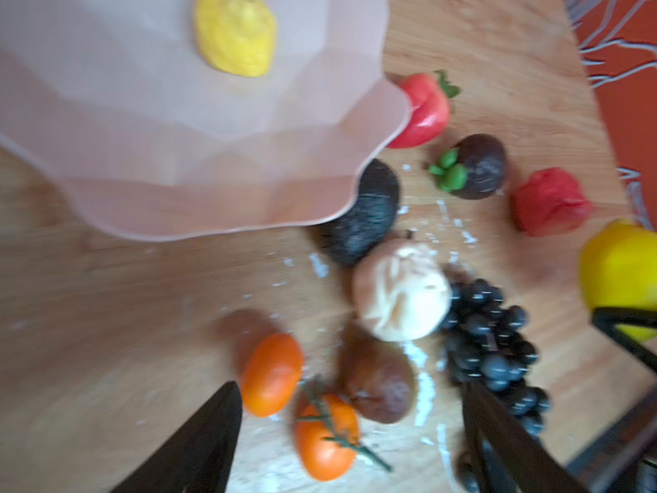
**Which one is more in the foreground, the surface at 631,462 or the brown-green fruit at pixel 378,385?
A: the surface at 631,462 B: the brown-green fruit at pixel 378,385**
B: the brown-green fruit at pixel 378,385

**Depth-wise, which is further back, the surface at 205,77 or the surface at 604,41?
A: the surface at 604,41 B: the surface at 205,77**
A: the surface at 604,41

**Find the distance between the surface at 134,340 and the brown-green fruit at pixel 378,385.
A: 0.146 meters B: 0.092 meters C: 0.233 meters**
A: 0.146 meters

